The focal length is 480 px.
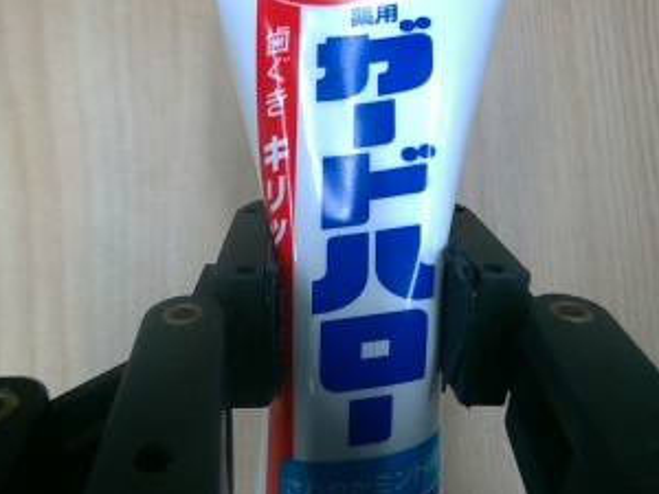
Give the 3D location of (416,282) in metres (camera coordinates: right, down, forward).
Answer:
(0.016, 0.006, 0.087)

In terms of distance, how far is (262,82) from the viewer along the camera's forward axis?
0.085m

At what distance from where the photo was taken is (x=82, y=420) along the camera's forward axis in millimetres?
65

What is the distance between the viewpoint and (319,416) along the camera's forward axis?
8.6 cm

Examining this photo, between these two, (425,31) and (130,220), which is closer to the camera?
(425,31)

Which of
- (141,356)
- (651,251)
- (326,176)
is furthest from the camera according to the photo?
(651,251)

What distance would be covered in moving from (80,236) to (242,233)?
0.075 m

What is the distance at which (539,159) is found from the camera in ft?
0.447

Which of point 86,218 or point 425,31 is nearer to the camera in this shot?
point 425,31

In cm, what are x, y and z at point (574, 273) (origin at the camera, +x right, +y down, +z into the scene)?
(6.7, 0.7, 13.2)

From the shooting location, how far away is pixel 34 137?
0.479 ft

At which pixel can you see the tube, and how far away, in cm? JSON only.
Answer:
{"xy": [367, 200], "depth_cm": 8.4}

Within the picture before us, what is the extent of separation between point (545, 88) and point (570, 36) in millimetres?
18

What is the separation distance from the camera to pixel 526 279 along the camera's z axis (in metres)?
0.078

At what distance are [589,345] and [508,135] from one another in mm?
85

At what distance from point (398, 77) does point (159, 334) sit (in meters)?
0.057

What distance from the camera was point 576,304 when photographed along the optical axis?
3.00 inches

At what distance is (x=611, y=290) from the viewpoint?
13.1cm
